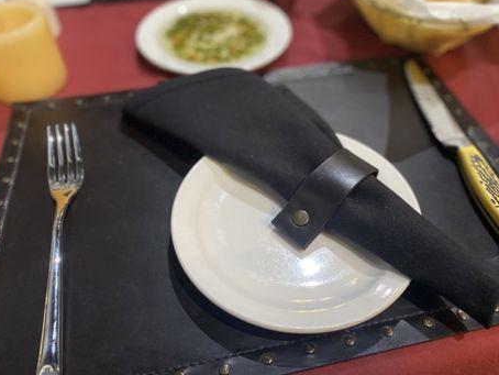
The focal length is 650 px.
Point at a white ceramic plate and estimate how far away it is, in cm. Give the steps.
Location: (270, 263)
Endpoints: (172, 219), (398, 296)
Apparent size = sqrt((398 - 172)^2 + (296 - 219)^2) = 239 px
Real size ≈ 17.5 cm
Distance from the camera = focal length * real size / apparent size = 650 * 17.5 / 239 = 47.6 cm
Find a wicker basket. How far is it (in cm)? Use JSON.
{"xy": [407, 23], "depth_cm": 62.8}
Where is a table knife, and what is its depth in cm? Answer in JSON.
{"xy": [475, 172], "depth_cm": 53.7}
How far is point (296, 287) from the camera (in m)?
0.462
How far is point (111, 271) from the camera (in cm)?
49.1
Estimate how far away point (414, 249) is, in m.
0.461
